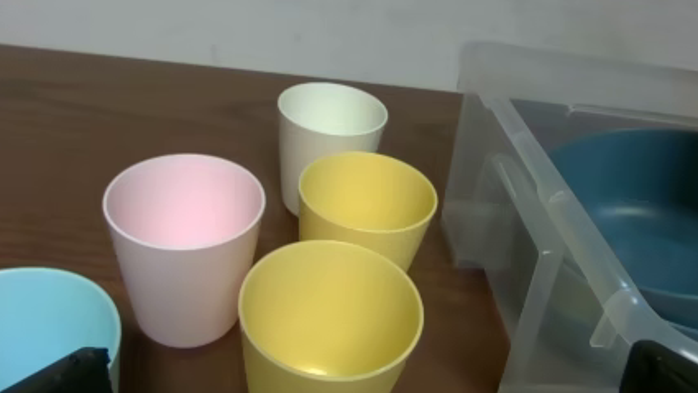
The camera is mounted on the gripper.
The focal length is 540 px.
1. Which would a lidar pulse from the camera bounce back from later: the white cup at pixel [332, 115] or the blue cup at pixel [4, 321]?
the white cup
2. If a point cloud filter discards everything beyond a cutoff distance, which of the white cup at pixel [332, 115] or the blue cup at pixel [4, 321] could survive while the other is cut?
the blue cup
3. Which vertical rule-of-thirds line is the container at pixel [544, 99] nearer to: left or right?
right
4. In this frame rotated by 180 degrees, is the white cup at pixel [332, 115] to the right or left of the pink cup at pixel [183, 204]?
left
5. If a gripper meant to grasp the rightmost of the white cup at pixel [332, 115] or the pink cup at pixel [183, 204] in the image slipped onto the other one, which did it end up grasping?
the pink cup
